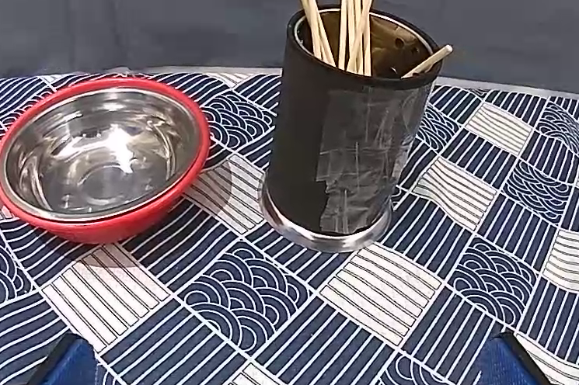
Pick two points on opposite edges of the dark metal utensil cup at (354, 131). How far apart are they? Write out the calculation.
Physical span ≈ 9.6 cm
Opposite edges: (276, 119), (412, 141)
Apparent span = √((412 − 276)² + (141 − 119)²) = 138 px
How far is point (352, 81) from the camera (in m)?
0.275
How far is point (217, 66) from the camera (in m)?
0.529
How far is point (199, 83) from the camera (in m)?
0.516
